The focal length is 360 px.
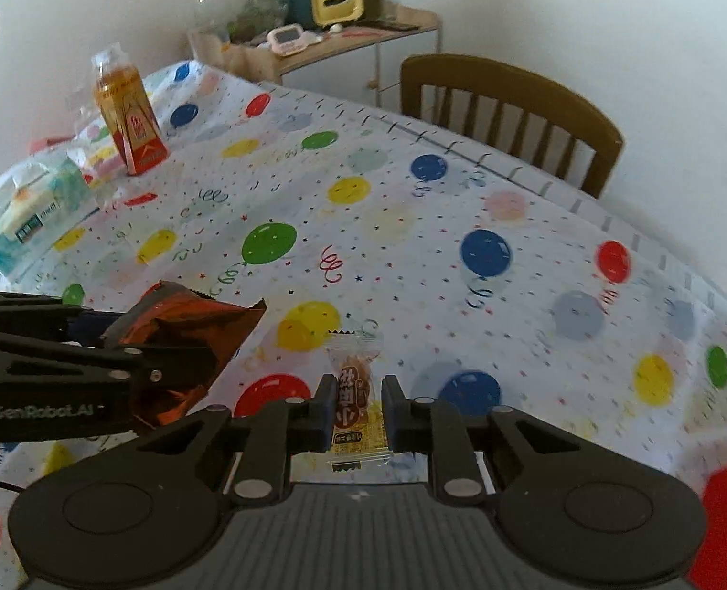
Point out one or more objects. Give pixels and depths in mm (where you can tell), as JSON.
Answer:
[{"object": "wooden chair", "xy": [515, 84], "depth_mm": 526}, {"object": "orange drink bottle", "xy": [131, 119], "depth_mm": 337}, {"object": "small clear-wrapped candy", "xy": [355, 395]}, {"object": "tissue pack", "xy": [33, 209]}]

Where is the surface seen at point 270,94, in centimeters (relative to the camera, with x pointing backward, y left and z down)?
(-46.0, 13.7, -30.0)

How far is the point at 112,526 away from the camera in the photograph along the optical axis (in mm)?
37

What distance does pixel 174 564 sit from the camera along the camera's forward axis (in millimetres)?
34

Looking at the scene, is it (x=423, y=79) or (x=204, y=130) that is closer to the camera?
(x=204, y=130)

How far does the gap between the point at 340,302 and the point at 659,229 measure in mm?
1026

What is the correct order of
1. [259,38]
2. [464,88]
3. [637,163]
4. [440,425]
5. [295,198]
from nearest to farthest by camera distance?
[440,425] → [295,198] → [464,88] → [259,38] → [637,163]

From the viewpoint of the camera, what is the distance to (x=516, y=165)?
35.4 cm

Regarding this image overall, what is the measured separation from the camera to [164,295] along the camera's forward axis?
6.15 inches

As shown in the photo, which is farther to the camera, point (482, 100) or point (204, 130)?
point (482, 100)

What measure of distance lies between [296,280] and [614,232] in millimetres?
310

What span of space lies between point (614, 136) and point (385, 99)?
56.3cm

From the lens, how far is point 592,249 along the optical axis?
280 millimetres

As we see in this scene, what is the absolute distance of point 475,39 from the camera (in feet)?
2.547

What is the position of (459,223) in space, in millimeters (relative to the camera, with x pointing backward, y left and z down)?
(-303, -84, -63)

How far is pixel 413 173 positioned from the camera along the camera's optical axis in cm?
34.8

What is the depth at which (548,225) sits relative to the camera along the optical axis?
299 mm

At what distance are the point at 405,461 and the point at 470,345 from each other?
8.9 cm
